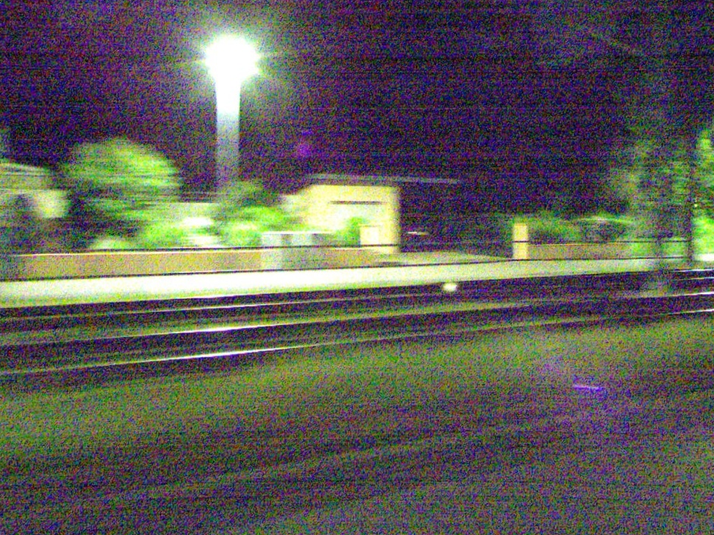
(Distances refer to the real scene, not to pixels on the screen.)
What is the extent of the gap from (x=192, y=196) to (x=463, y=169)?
1639 centimetres

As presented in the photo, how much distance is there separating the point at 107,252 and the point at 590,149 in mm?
27609

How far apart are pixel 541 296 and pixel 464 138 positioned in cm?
2793

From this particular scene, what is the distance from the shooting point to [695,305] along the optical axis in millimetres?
10502

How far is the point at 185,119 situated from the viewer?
43.5 metres

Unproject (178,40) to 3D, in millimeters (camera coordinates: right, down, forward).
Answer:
(-11835, -14588, 47788)

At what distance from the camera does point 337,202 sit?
2968cm

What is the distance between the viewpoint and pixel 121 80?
43766 mm

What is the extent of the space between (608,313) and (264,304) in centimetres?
502

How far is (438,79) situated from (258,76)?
38.2 ft

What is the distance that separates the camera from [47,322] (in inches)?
376

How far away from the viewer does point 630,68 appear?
68.0 ft

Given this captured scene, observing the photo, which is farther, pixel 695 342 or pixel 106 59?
pixel 106 59

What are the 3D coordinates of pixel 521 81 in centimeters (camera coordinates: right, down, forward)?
(874, -949, 3746)

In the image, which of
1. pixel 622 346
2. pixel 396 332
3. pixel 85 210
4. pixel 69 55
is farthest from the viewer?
pixel 69 55

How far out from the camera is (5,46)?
158 feet

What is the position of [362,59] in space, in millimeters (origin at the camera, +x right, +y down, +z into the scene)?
(296, -10196, 36411)

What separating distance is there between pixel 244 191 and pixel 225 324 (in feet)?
68.0

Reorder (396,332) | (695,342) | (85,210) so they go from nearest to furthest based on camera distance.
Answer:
(695,342) → (396,332) → (85,210)

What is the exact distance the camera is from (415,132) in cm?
3920

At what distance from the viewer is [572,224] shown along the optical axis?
3114 cm

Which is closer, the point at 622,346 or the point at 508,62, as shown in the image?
the point at 622,346

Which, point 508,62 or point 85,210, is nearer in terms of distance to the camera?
point 85,210
